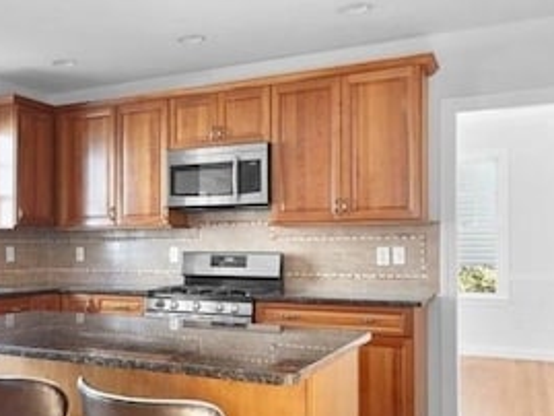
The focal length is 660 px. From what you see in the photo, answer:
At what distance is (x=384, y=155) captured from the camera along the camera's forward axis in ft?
14.2

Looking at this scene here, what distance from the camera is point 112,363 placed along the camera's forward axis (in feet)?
5.87

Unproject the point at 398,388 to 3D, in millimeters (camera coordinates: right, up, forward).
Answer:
(659, -1022, 3891)

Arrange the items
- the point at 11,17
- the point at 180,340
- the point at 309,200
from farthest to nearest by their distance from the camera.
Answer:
the point at 309,200
the point at 11,17
the point at 180,340

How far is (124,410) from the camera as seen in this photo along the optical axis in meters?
1.53

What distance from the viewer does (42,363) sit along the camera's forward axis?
7.33 feet

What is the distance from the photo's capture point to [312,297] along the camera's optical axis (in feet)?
13.4

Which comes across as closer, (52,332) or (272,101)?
(52,332)

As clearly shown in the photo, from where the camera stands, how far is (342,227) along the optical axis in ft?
15.6

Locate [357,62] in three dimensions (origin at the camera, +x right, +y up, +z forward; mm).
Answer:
(472, 910, 4495)

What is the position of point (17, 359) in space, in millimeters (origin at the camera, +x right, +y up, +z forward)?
(-956, -561, 2292)

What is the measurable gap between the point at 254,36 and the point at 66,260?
100 inches

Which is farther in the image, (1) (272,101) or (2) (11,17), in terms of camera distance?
(1) (272,101)

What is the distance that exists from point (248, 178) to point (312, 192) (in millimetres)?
444

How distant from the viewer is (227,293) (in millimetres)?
4354

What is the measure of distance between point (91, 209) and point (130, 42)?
1395mm

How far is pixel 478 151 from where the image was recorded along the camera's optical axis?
7987 millimetres

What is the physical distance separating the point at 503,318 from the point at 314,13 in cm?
494

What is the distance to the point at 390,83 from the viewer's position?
4.35 metres

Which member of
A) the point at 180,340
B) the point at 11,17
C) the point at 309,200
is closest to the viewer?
the point at 180,340

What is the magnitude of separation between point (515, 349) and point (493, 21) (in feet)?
14.5

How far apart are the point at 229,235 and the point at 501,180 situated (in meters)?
3.97

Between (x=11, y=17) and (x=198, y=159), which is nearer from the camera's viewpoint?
(x=11, y=17)
